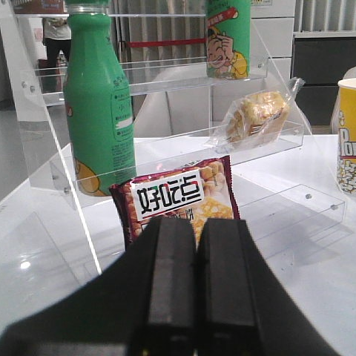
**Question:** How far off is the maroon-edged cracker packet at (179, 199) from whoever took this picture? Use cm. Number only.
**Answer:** 37.8

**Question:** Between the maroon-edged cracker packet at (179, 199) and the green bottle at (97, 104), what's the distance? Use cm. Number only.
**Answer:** 12.5

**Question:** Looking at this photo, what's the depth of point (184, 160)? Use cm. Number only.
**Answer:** 41.7

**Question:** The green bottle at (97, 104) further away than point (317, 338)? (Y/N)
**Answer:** Y

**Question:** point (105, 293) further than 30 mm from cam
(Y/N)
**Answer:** Y

